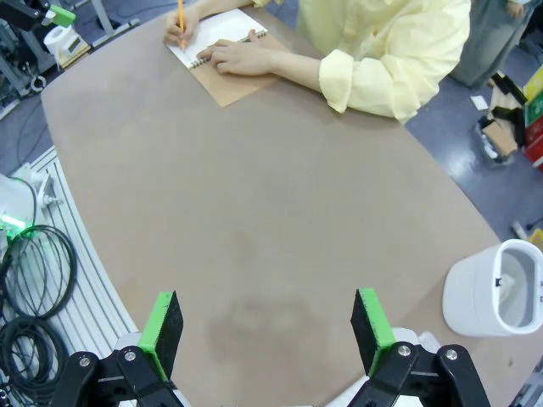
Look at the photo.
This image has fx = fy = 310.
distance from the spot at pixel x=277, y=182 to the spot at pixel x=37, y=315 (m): 0.611
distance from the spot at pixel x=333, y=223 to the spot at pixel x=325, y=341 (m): 0.183
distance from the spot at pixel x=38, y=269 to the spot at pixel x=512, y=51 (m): 3.721
